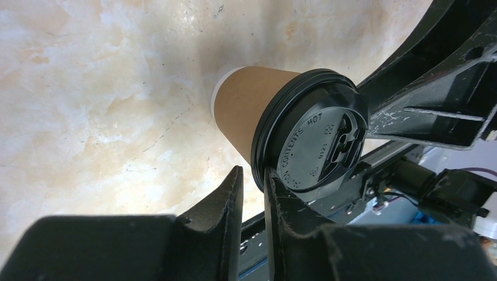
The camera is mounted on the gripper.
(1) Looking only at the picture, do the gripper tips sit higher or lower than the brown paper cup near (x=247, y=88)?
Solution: lower
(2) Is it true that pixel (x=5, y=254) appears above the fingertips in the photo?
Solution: no
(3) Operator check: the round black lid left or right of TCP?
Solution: right
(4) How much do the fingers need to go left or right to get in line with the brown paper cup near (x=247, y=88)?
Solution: left 0.3 cm
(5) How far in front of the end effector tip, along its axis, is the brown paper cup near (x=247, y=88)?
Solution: 5.4 cm
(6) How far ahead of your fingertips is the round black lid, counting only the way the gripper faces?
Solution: 1.0 cm
